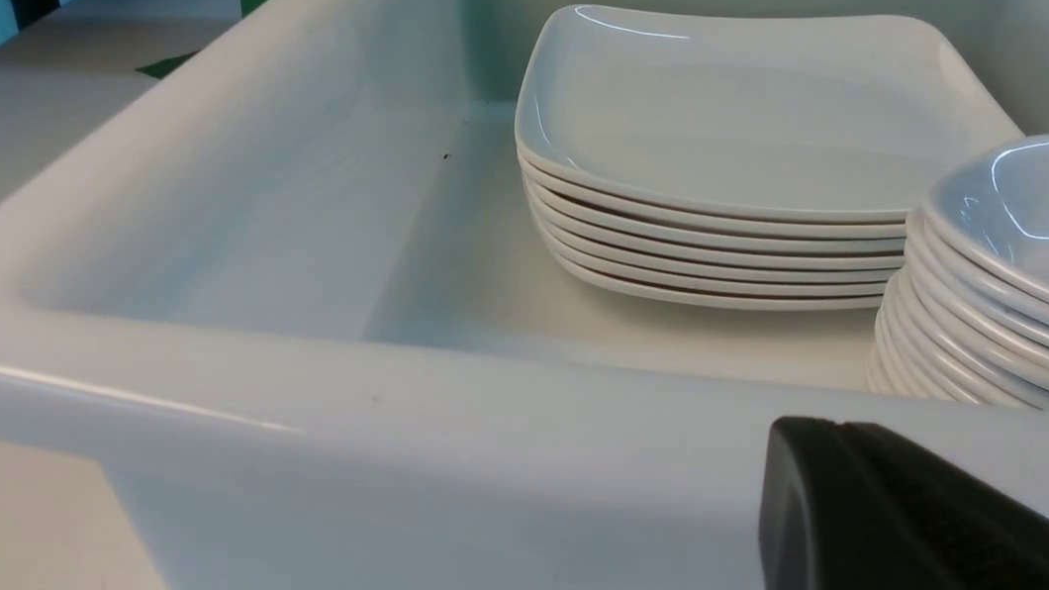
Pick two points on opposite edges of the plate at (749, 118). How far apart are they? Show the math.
True size ≈ 24.5 cm
Opposite edges: (517, 107), (1015, 125)
Size in the image = √((1015 - 517)² + (125 - 107)²) = 498 px
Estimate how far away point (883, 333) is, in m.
0.320
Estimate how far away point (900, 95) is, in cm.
50.0
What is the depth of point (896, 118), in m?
0.483
